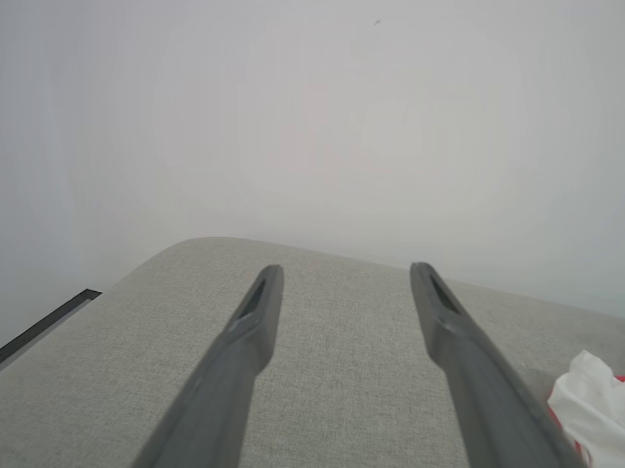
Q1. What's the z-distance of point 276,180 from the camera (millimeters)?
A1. roughly 602 millimeters

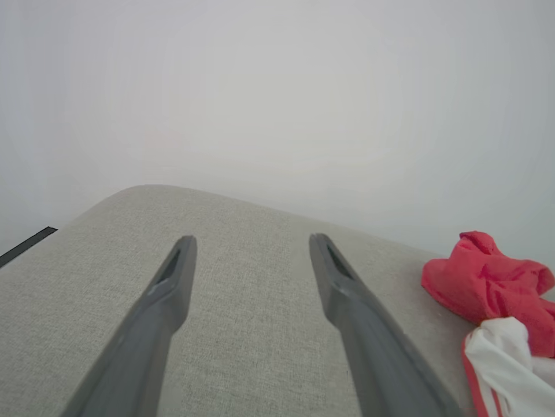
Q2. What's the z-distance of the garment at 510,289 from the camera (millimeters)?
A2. roughly 272 millimeters

